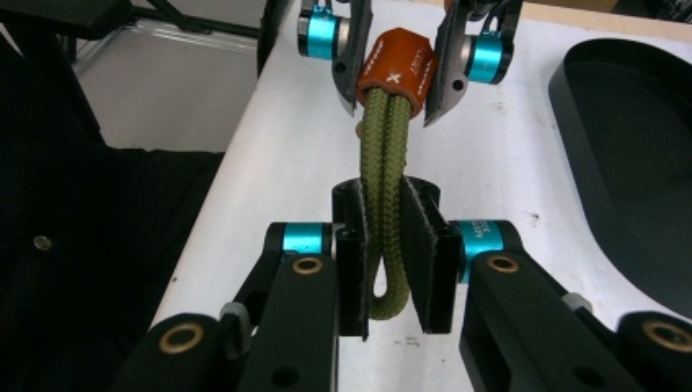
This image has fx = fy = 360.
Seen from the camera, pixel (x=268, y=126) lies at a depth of 32.6cm.
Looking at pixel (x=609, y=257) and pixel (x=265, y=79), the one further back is pixel (x=265, y=79).
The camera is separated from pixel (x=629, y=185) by 31.0cm.
